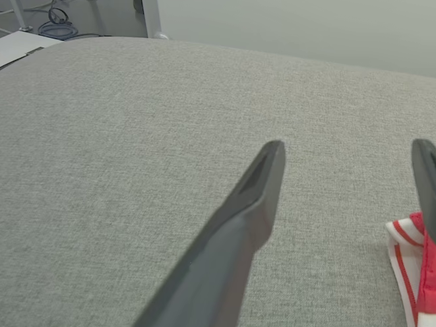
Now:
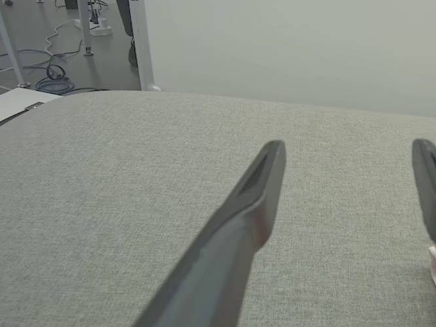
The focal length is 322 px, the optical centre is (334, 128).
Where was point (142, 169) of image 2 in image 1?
[153, 127]
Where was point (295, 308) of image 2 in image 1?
[329, 294]
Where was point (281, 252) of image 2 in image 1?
[312, 228]
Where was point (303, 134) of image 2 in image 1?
[328, 94]
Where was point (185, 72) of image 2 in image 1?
[195, 21]
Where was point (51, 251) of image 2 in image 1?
[54, 219]
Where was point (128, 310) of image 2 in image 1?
[143, 290]
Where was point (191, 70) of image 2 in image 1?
[201, 18]
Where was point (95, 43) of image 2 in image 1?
out of view
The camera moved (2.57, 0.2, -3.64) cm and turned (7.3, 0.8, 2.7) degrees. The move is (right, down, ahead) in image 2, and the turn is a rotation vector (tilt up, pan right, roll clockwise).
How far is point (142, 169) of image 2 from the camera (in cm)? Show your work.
Same point in image 1: (153, 127)
Lens distortion: small
With the camera's turn undone = (153, 127) rotated by (-7.3, -0.8, -2.7) degrees = (146, 177)
Parallax in y = 177 − 169 = 8 px, too small to triangulate
Depth by eye ≈ 29.9 cm
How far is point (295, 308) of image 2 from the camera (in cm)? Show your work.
Same point in image 1: (329, 294)
Lens distortion: small
With the camera's turn undone = (329, 294) rotated by (-7.3, -0.8, -2.7) degrees = (333, 350)
Parallax in y = 350 − 308 = 42 px
Pixels from centre = 350 − 128 = 222 px
Depth = (focal length × move down − pixels from centre × move ahead) / parallax = (322 × 0.2 − 222 × (-3.64)) / 42 = (64.4 − (-808.08)) / 42 = 872.48 / 42 = 20.8 cm
